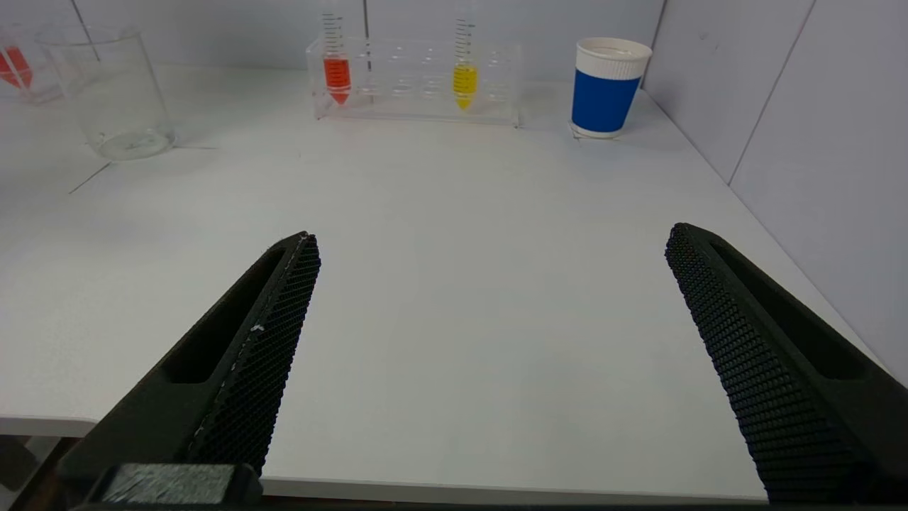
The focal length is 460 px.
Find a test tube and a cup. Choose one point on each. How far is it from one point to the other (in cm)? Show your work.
Test tube: at (335, 27), depth ~ 61.6 cm
Cup: at (613, 59), depth ~ 45.4 cm
Difference across the image ~ 33.7 cm
Depth difference = 61.6 - 45.4 = 16.2 cm
Total distance = sqrt(difference across the image**2 + depth difference**2) = sqrt(33.7**2 + 16.2**2) = 37.4 cm
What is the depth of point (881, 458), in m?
0.062
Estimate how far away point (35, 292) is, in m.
0.295
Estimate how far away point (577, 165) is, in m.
0.465
